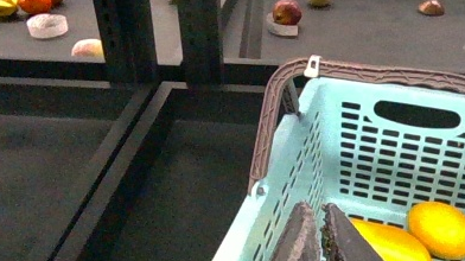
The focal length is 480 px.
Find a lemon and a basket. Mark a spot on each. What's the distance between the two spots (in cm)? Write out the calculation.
Lemon: pixel (446, 230), depth ≈ 56.0 cm
Basket: pixel (369, 146), depth ≈ 62.9 cm
Offset in the image plane ≈ 12.3 cm
Depth offset = 62.9 − 56.0 = 6.9 cm
Straight-line distance = √(offset in the image plane² + depth offset²) = √(12.3² + 6.9²) = 14.1 cm
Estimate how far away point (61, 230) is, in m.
0.572
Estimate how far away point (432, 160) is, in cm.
61.2
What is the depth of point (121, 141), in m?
0.742
